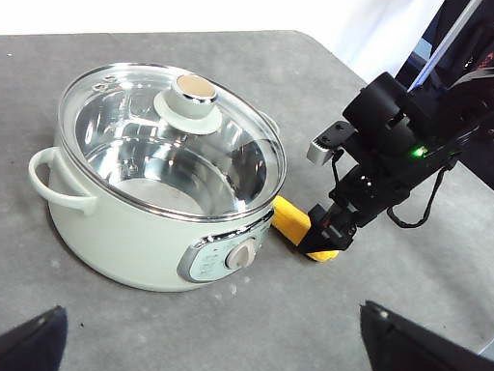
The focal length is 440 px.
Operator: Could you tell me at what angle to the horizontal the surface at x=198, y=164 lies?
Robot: 78 deg
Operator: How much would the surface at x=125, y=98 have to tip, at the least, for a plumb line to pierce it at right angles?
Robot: 56 deg
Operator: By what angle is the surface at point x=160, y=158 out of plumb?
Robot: 2 deg
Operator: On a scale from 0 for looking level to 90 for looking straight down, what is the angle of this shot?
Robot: 38 deg
